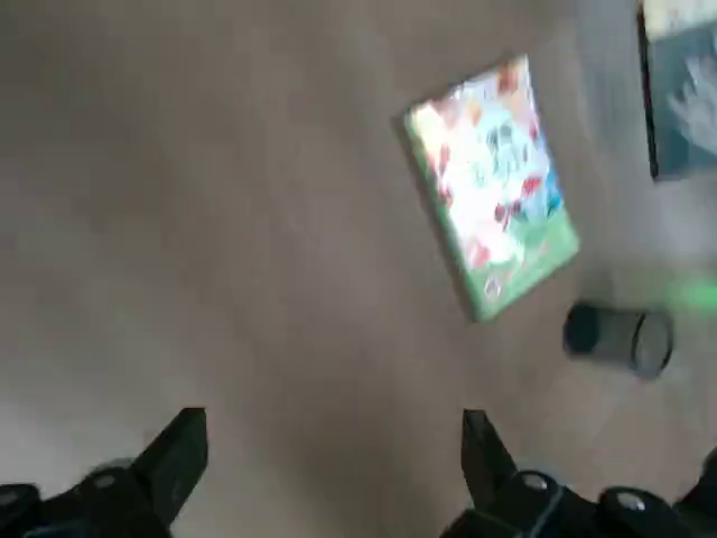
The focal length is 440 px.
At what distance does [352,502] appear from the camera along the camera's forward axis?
0.43 m

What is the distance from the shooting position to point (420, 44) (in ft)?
1.42

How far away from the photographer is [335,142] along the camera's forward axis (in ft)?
1.29

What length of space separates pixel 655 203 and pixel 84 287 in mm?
757

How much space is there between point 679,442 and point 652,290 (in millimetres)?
298

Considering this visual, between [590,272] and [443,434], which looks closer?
[443,434]

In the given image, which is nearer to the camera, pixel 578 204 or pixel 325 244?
pixel 325 244

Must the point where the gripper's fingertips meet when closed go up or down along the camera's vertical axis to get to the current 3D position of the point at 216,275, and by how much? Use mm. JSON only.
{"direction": "up", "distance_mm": 51}

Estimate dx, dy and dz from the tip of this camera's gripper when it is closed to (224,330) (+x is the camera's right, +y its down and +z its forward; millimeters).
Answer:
(-103, -6, 200)

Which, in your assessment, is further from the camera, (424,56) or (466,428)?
(424,56)

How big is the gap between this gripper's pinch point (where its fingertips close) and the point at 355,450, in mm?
297

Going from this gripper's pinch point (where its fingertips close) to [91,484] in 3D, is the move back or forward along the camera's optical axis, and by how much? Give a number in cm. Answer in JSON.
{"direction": "back", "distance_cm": 6.1}

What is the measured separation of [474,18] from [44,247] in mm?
460

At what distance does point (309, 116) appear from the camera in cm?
38.0

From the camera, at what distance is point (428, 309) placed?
18.16 inches

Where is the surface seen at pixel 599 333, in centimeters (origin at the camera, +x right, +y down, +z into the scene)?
(31.0, 7.5, 55.9)

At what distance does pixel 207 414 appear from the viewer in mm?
353

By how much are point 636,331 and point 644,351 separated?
1.05 inches

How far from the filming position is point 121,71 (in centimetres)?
30.7

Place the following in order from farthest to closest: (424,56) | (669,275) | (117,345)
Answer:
(669,275) > (424,56) > (117,345)

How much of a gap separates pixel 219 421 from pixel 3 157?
24.1 cm

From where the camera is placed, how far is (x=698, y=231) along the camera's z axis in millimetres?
744

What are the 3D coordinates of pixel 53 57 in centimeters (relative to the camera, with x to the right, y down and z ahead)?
(-20.5, -14.5, 28.8)

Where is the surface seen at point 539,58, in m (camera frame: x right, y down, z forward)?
(0.217, -0.262, 0.522)

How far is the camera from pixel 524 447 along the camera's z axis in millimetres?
554

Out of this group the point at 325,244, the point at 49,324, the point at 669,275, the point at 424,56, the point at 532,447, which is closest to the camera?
the point at 49,324

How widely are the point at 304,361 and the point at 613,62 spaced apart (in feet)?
1.90
